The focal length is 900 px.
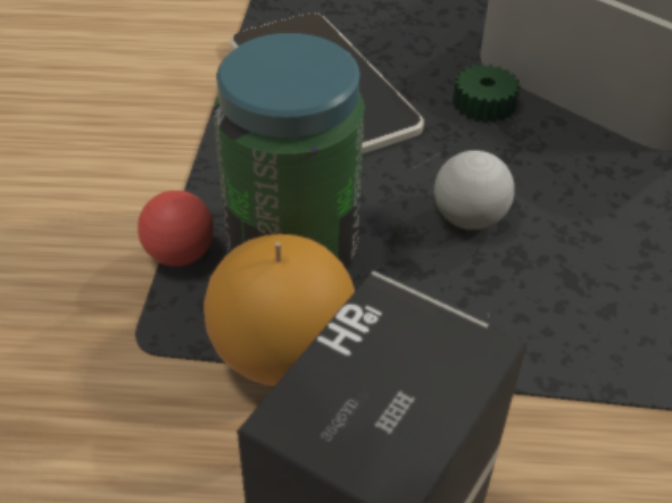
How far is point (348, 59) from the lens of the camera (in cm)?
41.2

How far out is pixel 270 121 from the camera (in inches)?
15.23

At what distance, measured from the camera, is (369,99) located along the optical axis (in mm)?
572

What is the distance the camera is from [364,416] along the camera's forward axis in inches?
11.02

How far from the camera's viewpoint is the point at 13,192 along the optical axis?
521 mm

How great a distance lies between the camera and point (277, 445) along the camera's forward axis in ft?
0.892

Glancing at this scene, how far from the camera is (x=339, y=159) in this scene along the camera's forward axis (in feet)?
1.343

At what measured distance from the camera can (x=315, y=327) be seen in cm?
38.5
